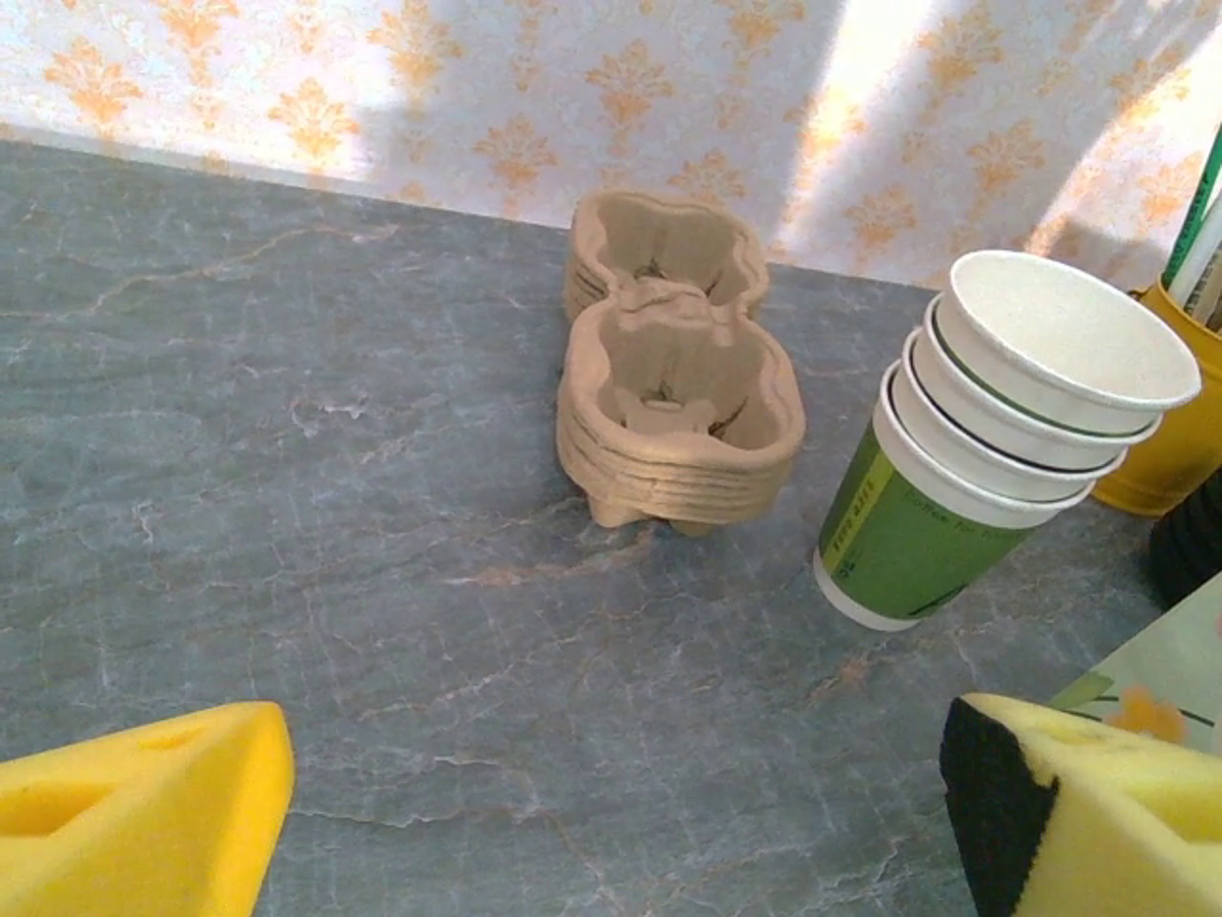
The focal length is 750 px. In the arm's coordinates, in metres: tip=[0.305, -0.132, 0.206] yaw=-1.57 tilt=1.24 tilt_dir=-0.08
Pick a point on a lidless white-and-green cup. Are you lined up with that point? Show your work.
Lidless white-and-green cup: pixel (913, 533)
Spot straight below the gripper: below the picture
Offset right in the picture: about 0.150 m
Offset up in the picture: about 0.152 m
Picture right, in the arm's axes = (cos(yaw), sin(yaw)) = (cos(-1.57), sin(-1.57)) = (0.001, -1.000)
Picture up, in the arm's axes = (-sin(yaw), cos(yaw)) = (1.000, 0.001)
Move = offset right * picture right + offset up * picture up = 0.150 * (0.001, -1.000) + 0.152 * (1.000, 0.001) = (0.152, -0.150) m
Target = tip + move = (0.305, -0.132) + (0.152, -0.150) = (0.457, -0.282) m
Distance to move = sqrt(0.152^2 + (-0.150)^2) = 0.214 m
Lined up (within 0.02 m)? 0.214 >= 0.02, so no
